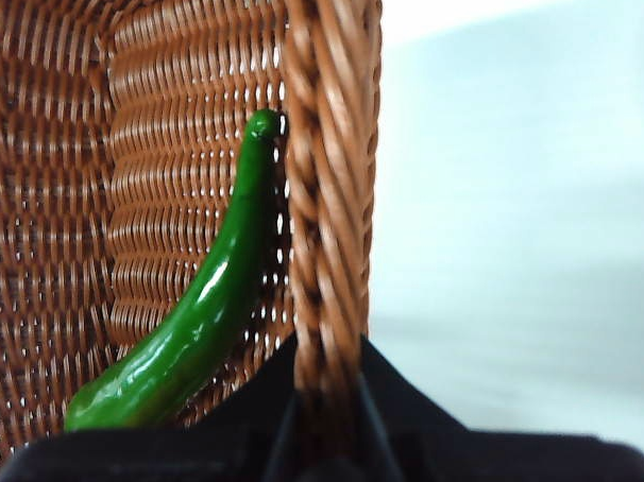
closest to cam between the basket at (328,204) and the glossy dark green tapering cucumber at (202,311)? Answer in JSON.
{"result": "basket"}
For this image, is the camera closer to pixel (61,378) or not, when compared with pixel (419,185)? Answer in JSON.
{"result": true}
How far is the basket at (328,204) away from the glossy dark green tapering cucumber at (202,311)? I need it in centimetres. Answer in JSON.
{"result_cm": 8.6}
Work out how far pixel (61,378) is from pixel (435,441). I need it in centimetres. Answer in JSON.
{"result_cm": 23.2}
